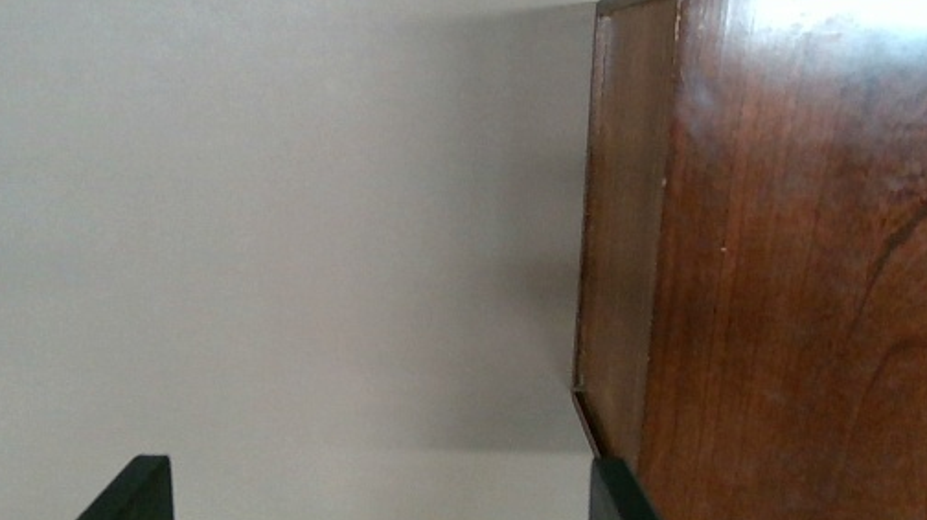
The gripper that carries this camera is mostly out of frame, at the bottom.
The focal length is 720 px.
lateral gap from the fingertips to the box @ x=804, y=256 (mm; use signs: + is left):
-226
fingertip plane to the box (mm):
242
